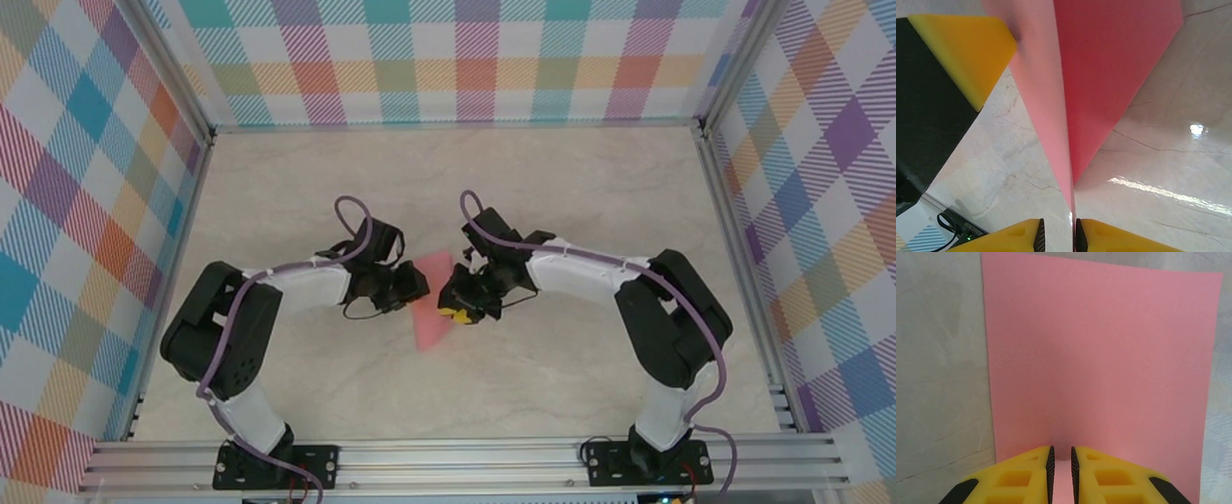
Of the surface at 1180,123 and the surface at 1061,177, the more remote from the camera is the surface at 1061,177.
Of the surface at 999,109 and the surface at 1180,132, the more remote from the camera is the surface at 999,109.
Relative to the camera, the tabletop near 1175,196 sits at a depth of 12.2 cm.
The straight-line distance between the tabletop near 1175,196 and the surface at 999,109 is 12.1 cm.
From the viewpoint of this photo, the surface at 1083,62 is 11.1 cm away.
In camera coordinates, the surface at 1118,132 has a depth of 12.3 cm.
